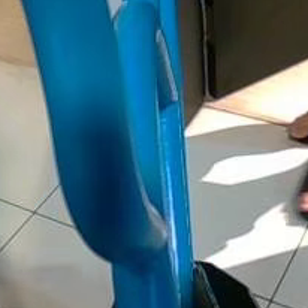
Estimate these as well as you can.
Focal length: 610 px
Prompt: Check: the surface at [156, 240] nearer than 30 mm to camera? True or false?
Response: False.

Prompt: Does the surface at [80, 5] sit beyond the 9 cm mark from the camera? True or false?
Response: False.

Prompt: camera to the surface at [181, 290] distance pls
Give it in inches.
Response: Depth: 3.5 in.

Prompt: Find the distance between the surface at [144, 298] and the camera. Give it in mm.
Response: 61 mm from the camera.

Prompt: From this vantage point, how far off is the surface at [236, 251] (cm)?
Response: I'd estimate 119.3 cm.

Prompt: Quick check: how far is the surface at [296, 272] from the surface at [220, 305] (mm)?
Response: Around 1117 mm.

